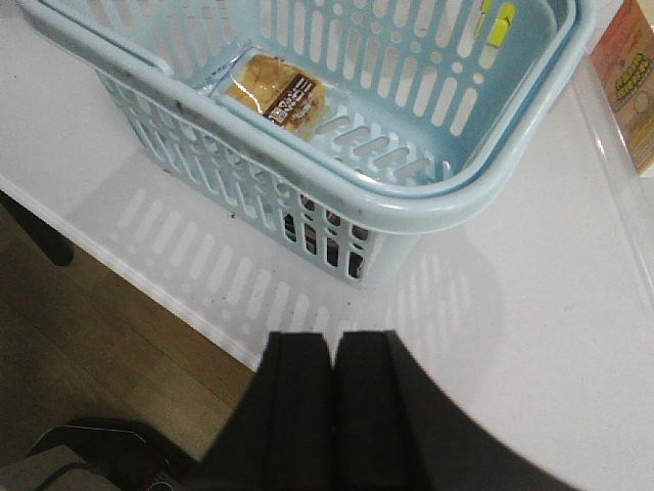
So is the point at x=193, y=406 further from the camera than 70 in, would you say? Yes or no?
no
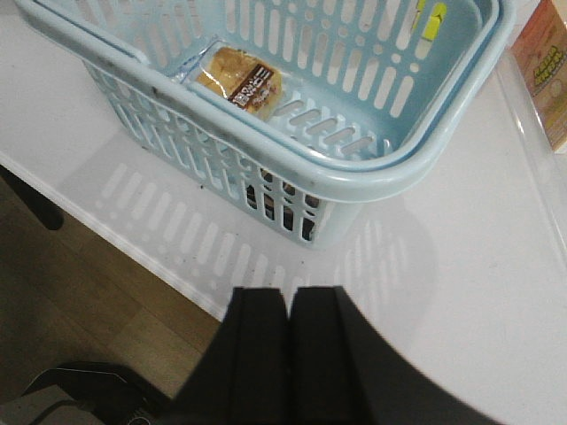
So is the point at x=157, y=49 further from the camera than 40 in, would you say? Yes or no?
no
